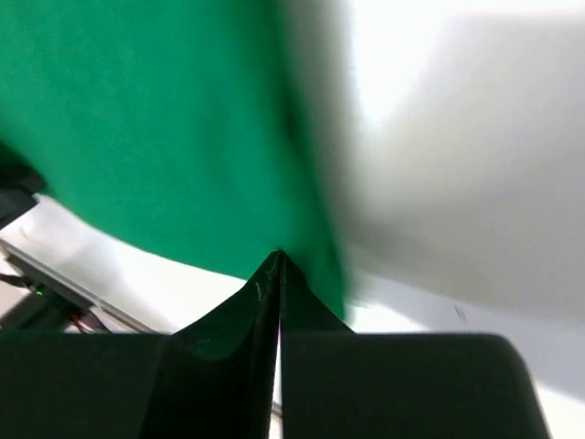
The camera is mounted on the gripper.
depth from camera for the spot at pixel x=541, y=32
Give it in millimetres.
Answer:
Approximately 65mm.
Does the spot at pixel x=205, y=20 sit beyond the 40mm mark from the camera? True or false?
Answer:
true
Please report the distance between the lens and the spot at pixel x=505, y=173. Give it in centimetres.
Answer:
Looks like 8.6cm.
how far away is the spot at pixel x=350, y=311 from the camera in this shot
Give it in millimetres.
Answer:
That's 160mm.
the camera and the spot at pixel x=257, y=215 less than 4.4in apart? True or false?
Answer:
false
